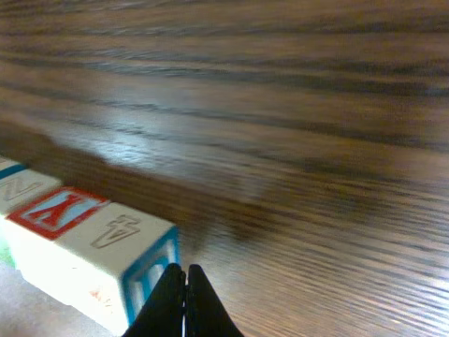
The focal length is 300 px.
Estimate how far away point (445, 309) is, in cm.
6.9
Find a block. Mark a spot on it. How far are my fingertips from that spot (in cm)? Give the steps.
Where the fingertips would meet: pixel (181, 279), depth ≈ 9.5 cm
Block: pixel (94, 251), depth ≈ 9.5 cm
Forward = object depth − fingertip depth = 9.5 − 9.5 = 0.0 cm
Right of the fingertips ≈ -2.7 cm
Down from the fingertips ≈ -0.8 cm
Straight-line distance = √(forward² + right² + down²) = √(0.0² + (-2.7)² + (-0.8)²) = 2.8 cm
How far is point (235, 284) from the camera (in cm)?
10.3
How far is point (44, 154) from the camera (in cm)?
13.9
